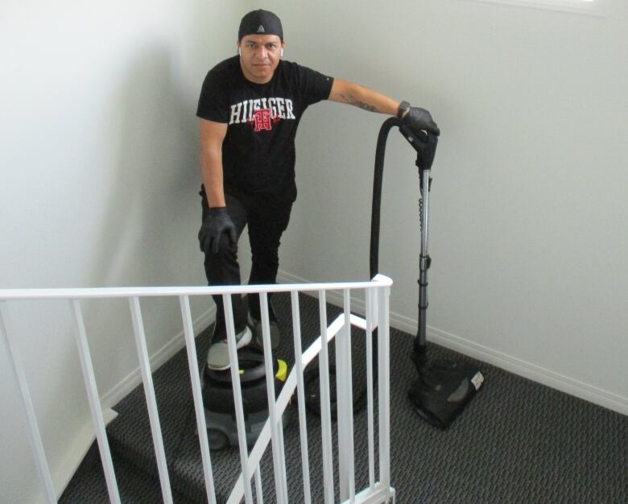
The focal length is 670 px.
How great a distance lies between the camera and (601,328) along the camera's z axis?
2477mm

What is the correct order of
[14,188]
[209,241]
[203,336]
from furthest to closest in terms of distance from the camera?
1. [203,336]
2. [209,241]
3. [14,188]

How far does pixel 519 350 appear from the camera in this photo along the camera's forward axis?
2.73 m

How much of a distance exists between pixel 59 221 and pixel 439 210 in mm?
1405

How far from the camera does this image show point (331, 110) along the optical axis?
272cm

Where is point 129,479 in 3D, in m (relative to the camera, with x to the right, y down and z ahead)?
(-0.70, 0.86, 2.52)

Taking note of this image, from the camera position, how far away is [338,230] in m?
2.98

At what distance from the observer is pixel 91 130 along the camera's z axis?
7.17 ft

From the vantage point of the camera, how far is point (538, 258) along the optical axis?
8.16ft

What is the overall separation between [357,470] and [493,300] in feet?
2.86

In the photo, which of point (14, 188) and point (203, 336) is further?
point (203, 336)

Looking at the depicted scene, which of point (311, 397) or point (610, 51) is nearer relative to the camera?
point (610, 51)

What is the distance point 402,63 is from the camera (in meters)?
2.43

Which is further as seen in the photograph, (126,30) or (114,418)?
(114,418)

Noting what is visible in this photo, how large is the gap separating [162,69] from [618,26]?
1506 millimetres

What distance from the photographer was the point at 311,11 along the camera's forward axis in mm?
2568

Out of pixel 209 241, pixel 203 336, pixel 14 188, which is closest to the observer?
pixel 14 188

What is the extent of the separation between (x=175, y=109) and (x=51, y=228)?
67 cm

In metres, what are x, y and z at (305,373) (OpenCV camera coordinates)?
(-0.03, 0.49, 2.72)

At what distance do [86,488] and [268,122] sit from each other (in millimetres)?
1499

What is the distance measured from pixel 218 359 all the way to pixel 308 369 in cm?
44

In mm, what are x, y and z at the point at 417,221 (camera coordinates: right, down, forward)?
(421, -126, 2711)

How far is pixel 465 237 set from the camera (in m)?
2.63
